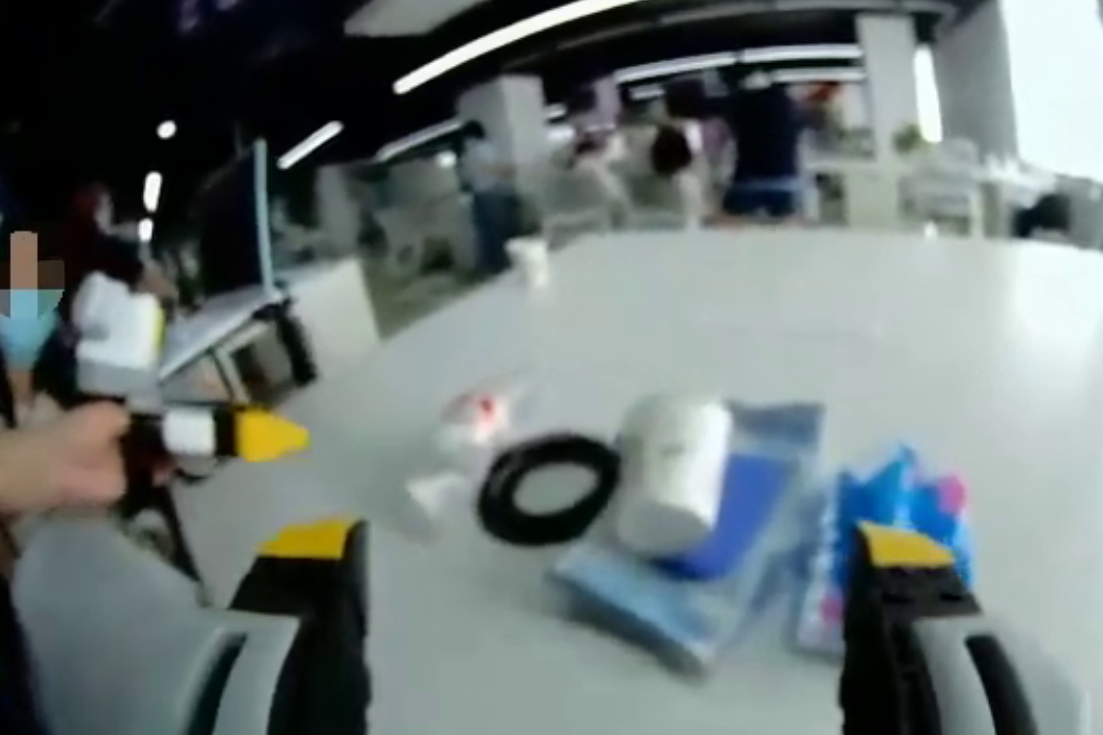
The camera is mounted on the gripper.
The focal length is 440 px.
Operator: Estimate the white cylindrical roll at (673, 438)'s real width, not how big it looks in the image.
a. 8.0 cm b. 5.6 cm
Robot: b
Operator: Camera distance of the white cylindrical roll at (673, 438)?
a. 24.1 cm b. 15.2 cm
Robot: a
